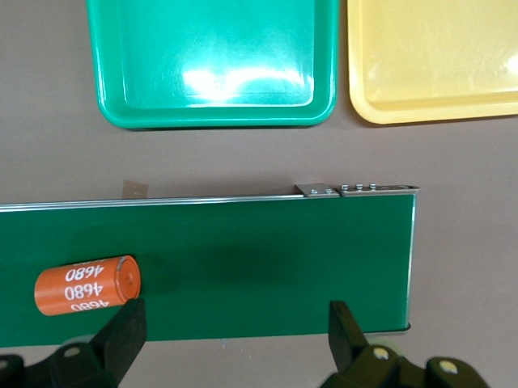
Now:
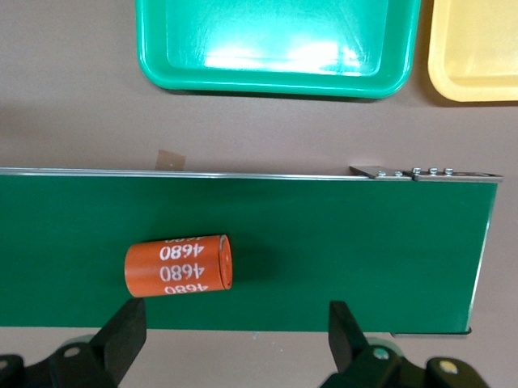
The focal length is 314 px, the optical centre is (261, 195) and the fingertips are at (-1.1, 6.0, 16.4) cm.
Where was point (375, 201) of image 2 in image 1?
[308, 217]
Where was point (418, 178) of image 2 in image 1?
[344, 194]
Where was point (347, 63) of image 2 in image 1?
[283, 96]
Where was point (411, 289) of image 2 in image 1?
[351, 293]
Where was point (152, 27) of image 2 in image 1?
[109, 75]
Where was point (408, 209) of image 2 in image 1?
[339, 222]
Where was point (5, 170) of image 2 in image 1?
out of view
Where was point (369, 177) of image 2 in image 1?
[303, 195]
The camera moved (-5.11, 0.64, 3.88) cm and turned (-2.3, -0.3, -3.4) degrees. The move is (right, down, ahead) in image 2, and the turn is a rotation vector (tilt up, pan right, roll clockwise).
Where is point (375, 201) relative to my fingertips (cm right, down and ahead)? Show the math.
Match in image 1: (308, 217)
Lens distortion: small
Without the rotation = (308, 217) rotated by (2.3, 0.3, 3.4) degrees = (309, 207)
Shift in x = 309 - 375 = -66 px
Pixels from centre = 309 - 261 = 48 px
Depth = (focal length * move right - pixels from centre * move ahead) / shift = (314 * (-5.11) - 48 * 3.88) / (-66) = (-1604.54 - 186.24) / (-66) = -1790.78 / (-66) = 27.1 cm
Right of the camera = (x - centre x) * depth / focal length = (375 - 261) * 27.1 / 314 = 9.8 cm
Down from the camera = (y - centre y) * depth / focal length = (201 - 195) * 27.1 / 314 = 0.5 cm
Offset = (right, down, depth) - fingertips = (9.8, 0.5, 27.1) - (-1.1, 6.0, 16.4) = (10.9, -5.5, 10.7) cm
Between the fingers? no
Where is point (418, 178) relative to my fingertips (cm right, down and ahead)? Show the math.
Match in image 1: (344, 194)
Lens distortion: small
Without the rotation = (344, 194) rotated by (2.3, 0.3, 3.4) degrees = (346, 186)
Shift in x = 346 - 418 = -72 px
Pixels from centre = 346 - 261 = 85 px
Depth = (focal length * move right - pixels from centre * move ahead) / shift = (314 * (-5.11) - 85 * 3.88) / (-72) = (-1604.54 - 329.8) / (-72) = -1934.34 / (-72) = 26.9 cm
Right of the camera = (x - centre x) * depth / focal length = (418 - 261) * 26.9 / 314 = 13.5 cm
Down from the camera = (y - centre y) * depth / focal length = (178 - 195) * 26.9 / 314 = -1.5 cm
Offset = (right, down, depth) - fingertips = (13.5, -1.5, 26.9) - (-1.1, 6.0, 16.4) = (14.6, -7.5, 10.5) cm
Between the fingers? no
